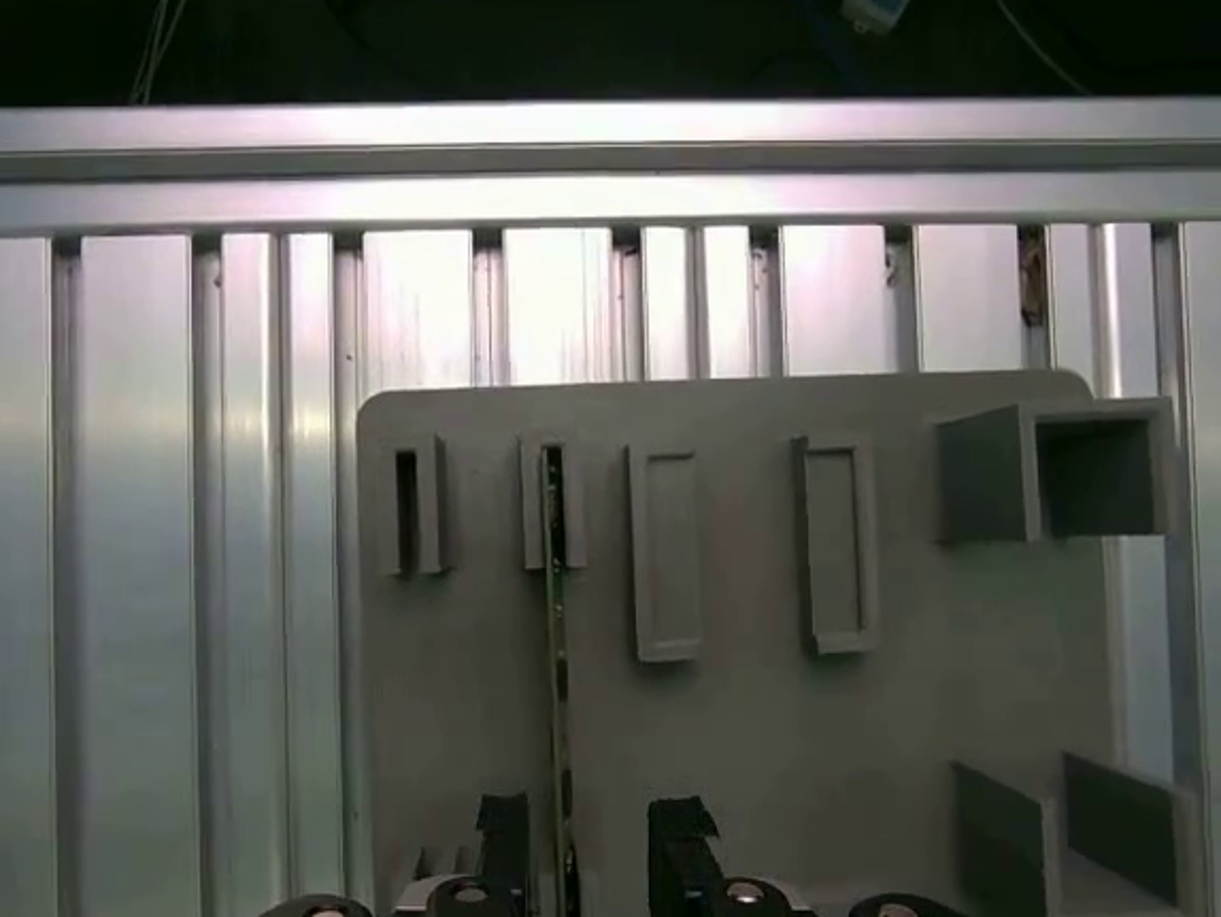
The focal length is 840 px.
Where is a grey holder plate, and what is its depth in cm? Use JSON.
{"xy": [788, 656], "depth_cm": 23.0}
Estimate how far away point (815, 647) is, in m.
0.22
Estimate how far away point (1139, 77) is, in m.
1.10
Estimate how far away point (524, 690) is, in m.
0.23
